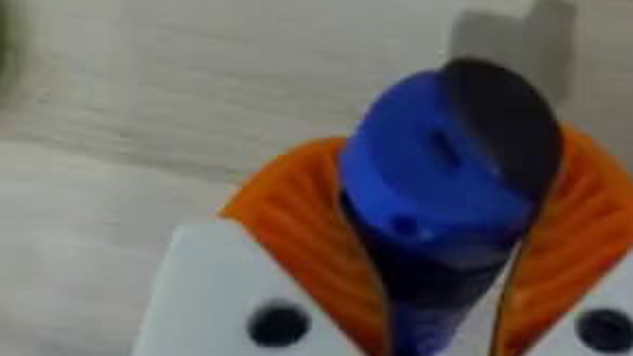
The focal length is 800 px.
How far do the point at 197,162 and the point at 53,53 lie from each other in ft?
0.230

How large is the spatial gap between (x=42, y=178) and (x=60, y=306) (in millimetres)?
66

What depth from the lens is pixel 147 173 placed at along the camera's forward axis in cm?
33.3

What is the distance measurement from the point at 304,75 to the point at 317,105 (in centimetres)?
1.2

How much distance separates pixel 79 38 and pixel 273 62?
0.080 m

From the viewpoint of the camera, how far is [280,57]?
0.288m

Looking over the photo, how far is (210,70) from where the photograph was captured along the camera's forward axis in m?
0.301

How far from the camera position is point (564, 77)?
0.251 meters

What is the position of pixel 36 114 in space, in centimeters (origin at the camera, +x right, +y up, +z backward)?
(-11.2, 2.6, -34.1)

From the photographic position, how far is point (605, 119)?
252 millimetres

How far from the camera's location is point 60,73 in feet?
1.074

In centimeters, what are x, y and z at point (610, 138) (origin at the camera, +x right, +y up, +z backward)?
(9.7, 1.3, -25.4)

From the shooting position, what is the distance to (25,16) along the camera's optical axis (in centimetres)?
32.2

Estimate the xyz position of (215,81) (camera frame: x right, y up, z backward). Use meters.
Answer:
(-0.037, 0.036, -0.302)

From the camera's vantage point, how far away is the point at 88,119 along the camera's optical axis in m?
0.332

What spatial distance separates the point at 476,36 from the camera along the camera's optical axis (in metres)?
0.256
